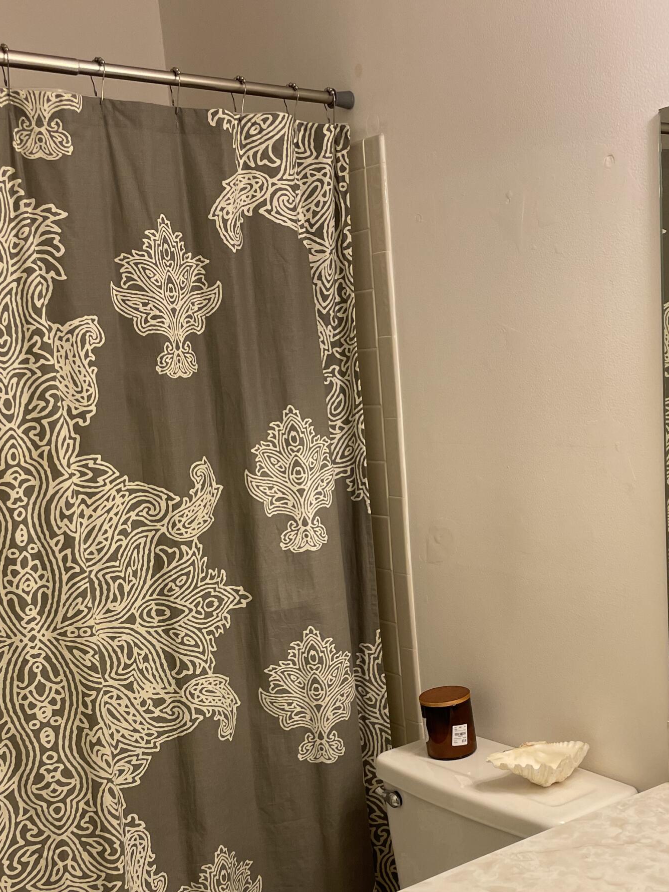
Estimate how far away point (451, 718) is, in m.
1.99
